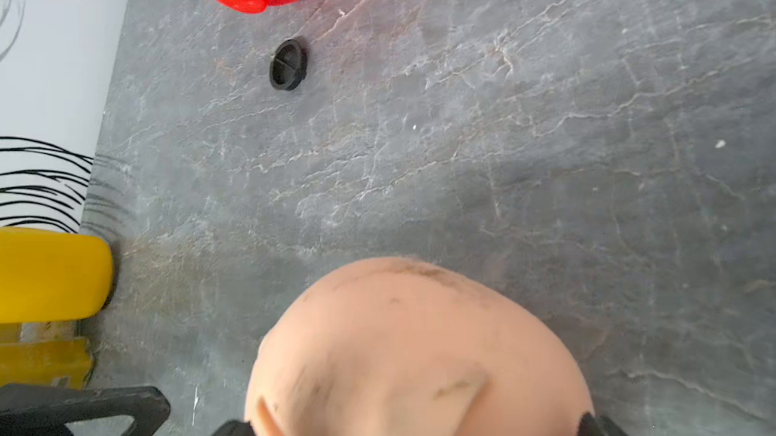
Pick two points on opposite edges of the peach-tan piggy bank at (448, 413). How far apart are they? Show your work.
True span ≈ 9.2 cm
Endpoints: (246, 413), (582, 413)
Span in the image = 582 − 246 = 336 px
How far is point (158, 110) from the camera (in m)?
0.415
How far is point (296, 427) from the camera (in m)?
0.102
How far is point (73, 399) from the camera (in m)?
0.172
